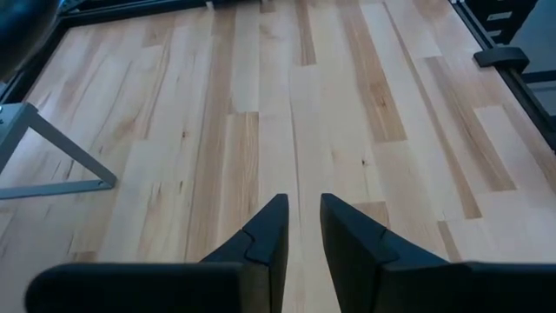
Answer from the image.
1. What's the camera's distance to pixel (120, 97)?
17.2 in.
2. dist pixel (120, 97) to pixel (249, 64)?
8.2 in.
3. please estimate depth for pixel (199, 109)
15.7 in.
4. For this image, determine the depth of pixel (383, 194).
11.7 in.
